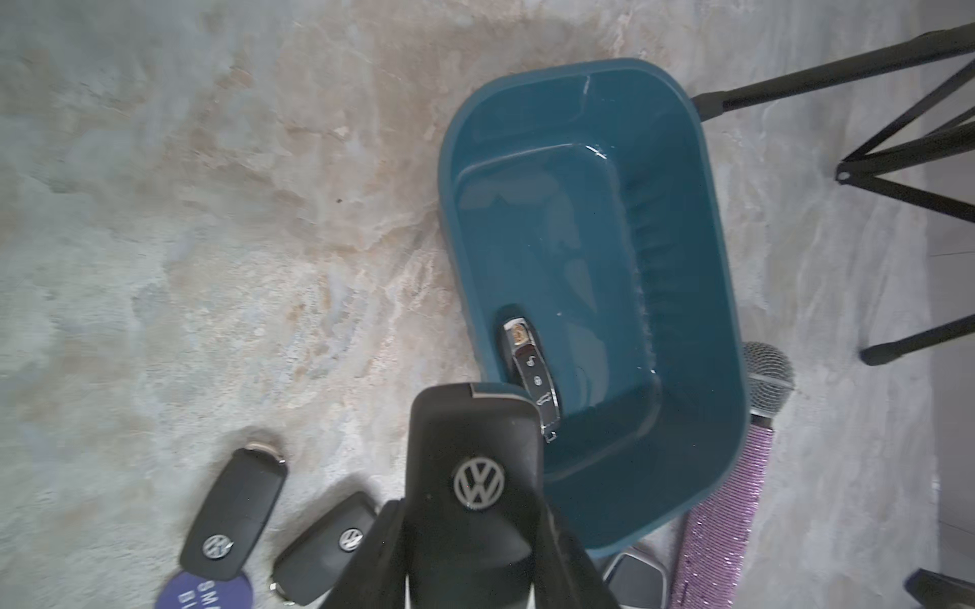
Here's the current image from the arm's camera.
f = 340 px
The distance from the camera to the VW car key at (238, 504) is 18.1cm.
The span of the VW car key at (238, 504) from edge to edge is 3.3cm.
